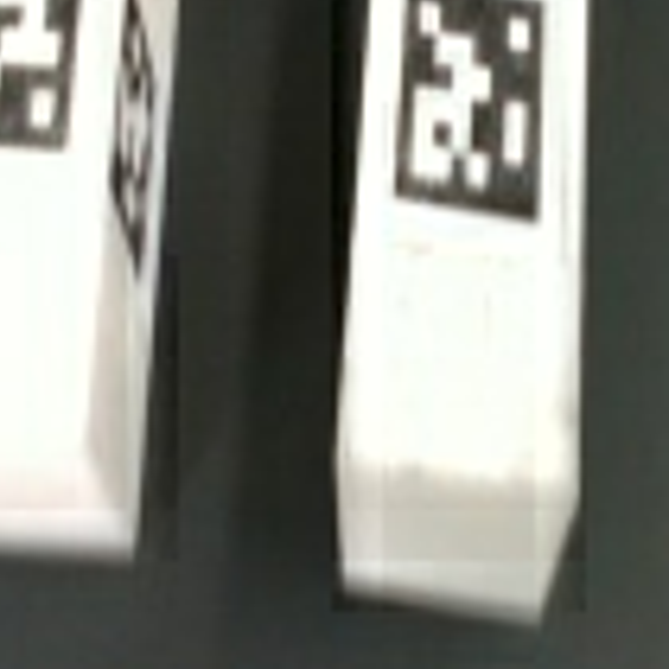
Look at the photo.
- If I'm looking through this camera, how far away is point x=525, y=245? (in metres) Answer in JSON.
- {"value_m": 0.127}
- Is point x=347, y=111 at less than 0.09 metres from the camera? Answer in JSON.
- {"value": false}
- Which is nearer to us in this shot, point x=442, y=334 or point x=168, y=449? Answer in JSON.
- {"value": "point x=442, y=334"}
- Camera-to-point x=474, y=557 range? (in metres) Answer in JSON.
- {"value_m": 0.137}
